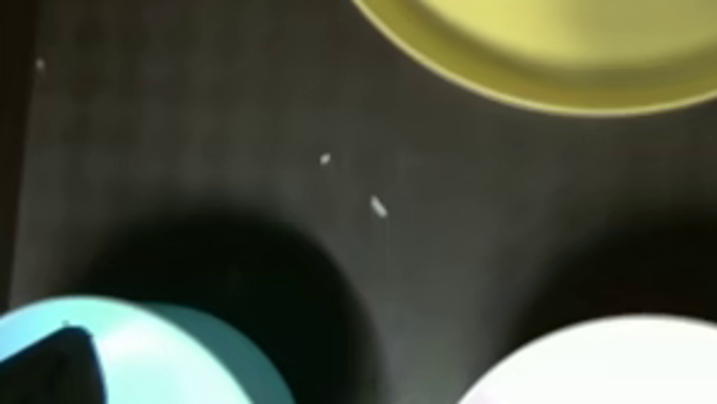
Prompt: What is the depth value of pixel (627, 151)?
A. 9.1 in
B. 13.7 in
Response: A.

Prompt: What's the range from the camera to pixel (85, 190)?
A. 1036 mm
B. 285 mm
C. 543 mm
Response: B.

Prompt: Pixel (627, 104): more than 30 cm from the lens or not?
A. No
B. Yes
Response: A.

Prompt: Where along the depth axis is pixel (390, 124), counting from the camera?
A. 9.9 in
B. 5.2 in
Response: A.

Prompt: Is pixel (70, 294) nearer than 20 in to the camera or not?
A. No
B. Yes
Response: B.

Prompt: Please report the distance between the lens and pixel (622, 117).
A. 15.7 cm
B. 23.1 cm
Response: B.

